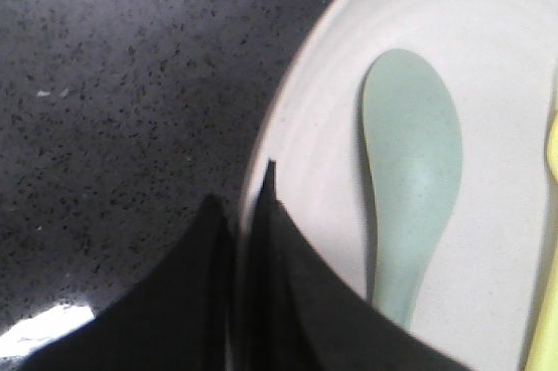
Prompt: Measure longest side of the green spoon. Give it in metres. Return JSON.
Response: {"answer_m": 0.083}

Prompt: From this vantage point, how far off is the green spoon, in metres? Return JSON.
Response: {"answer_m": 0.176}

